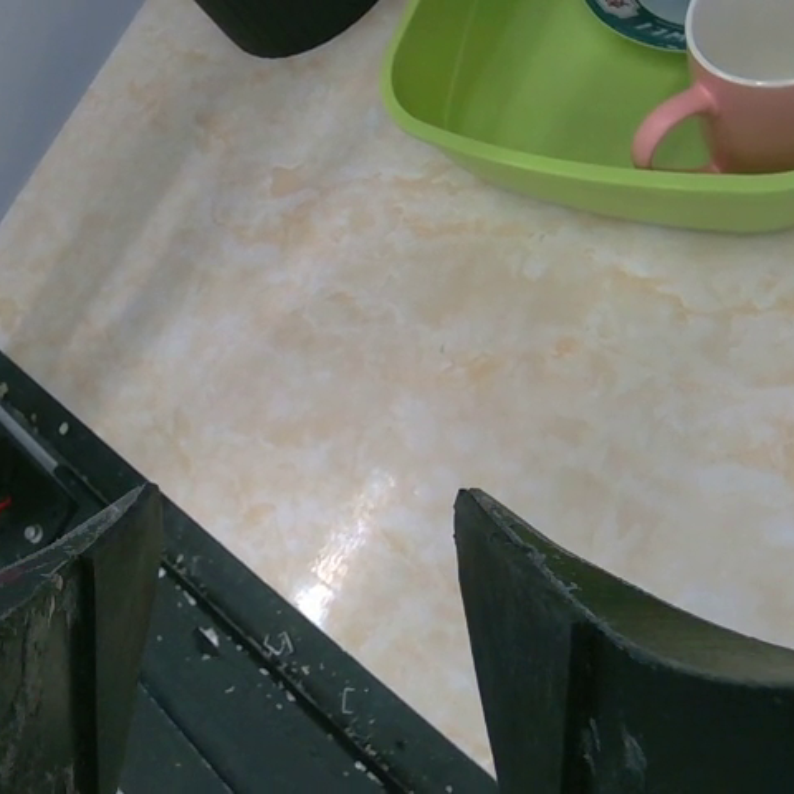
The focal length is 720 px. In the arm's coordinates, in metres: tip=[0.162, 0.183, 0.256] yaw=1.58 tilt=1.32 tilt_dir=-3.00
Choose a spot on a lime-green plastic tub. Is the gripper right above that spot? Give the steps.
Lime-green plastic tub: at (523, 90)
Where the gripper would land: (555, 626)
Gap right in the picture ≈ 0.025 m, after correcting for the viewing angle (in raw pixels, the point is left of the landing spot)
Gap up in the picture ≈ 0.332 m
Picture right, in the arm's axes = (cos(yaw), sin(yaw)) = (cos(1.58), sin(1.58)) = (-0.009, 1.000)
Picture up, in the arm's axes = (-sin(yaw), cos(yaw)) = (-1.000, -0.009)
Move = gap right · picture right + gap up · picture up = 0.025 · (-0.009, 1.000) + 0.332 · (-1.000, -0.009) = (-0.332, 0.022) m
Goal = tip + move = (0.162, 0.183) + (-0.332, 0.022) = (-0.170, 0.205) m
Length of the move = √((-0.332)² + 0.022²) = 0.333 m
Lined up (within 0.02 m)? 0.333 ≥ 0.02, so no
